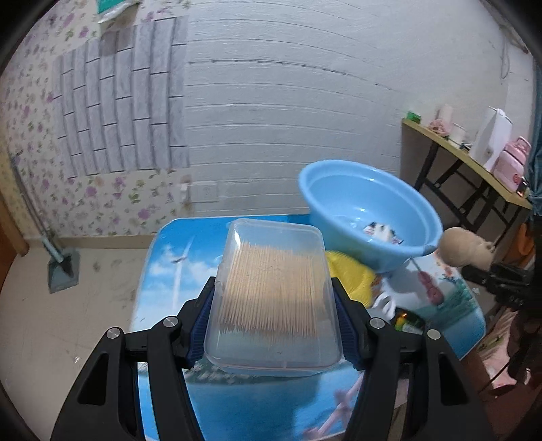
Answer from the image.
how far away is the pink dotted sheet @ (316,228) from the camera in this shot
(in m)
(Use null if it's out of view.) null
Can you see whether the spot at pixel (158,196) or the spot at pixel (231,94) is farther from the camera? The spot at pixel (158,196).
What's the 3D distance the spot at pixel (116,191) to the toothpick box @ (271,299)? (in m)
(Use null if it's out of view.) Approx. 0.952m.
